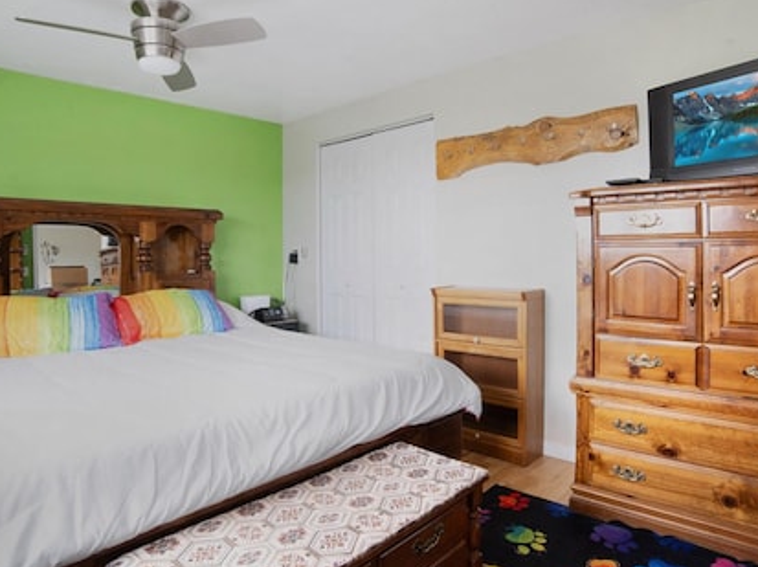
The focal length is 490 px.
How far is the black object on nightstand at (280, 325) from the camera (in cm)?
432.4
